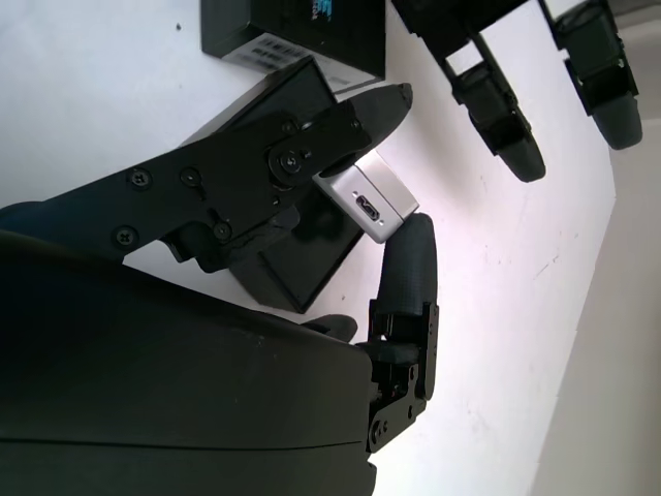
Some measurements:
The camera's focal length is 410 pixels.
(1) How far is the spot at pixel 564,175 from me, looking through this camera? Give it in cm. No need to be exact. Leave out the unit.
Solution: 59
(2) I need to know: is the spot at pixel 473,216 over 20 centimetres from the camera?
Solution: Yes
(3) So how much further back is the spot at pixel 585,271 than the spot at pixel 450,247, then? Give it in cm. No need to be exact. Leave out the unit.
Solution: 33
